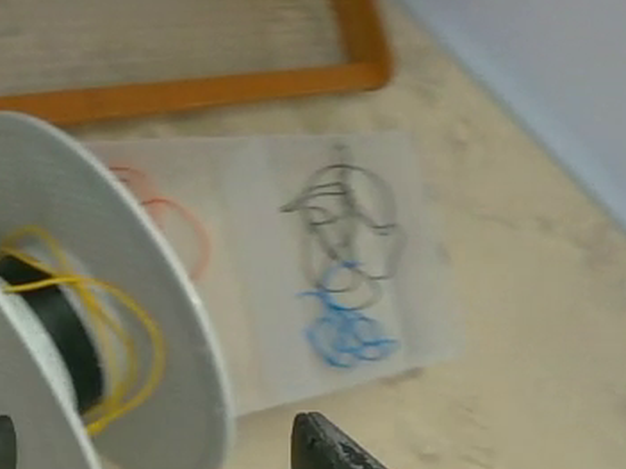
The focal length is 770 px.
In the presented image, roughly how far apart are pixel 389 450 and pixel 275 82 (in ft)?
0.945

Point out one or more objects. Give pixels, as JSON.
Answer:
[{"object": "blue cable", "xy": [341, 323]}, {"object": "black cable", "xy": [341, 209]}]

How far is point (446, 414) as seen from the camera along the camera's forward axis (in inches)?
25.11

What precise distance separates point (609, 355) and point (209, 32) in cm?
50.9

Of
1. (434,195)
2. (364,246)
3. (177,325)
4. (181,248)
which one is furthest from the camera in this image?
(434,195)

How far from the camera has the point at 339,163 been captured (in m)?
0.563

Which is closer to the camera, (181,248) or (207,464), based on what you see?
(207,464)

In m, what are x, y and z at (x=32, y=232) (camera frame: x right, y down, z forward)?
(-0.122, -0.001, 0.322)

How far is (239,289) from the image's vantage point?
1.741 feet

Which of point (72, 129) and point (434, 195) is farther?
point (434, 195)

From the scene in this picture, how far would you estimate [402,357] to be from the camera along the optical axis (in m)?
0.610

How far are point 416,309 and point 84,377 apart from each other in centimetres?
36.0

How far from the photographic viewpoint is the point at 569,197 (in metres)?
0.827

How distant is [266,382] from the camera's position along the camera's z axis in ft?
1.728

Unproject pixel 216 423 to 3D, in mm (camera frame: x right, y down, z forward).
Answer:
(-38, 74, 295)

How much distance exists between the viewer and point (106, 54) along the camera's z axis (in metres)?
0.513

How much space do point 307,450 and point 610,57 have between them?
2.263 ft

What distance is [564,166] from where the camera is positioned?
0.833 metres
